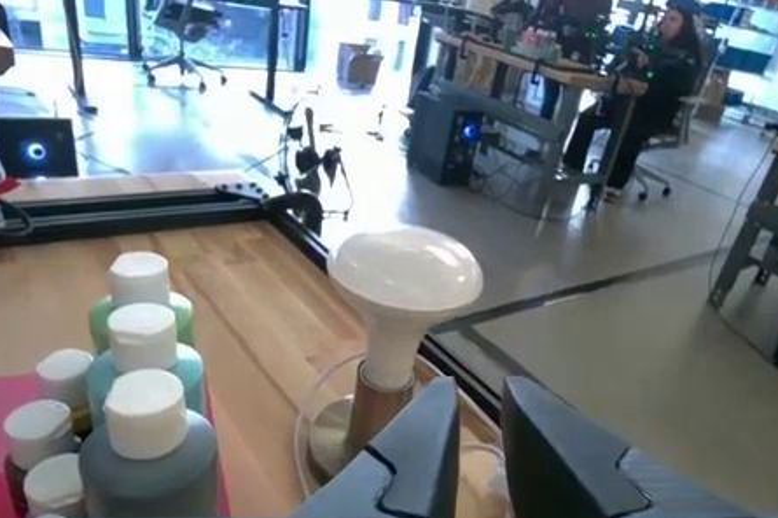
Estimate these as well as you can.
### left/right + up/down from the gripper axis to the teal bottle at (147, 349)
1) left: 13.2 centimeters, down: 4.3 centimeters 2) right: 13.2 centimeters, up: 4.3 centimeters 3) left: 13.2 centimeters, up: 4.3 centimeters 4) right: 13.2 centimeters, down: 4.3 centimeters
1

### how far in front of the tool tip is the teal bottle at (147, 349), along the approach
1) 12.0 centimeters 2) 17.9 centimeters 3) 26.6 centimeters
1

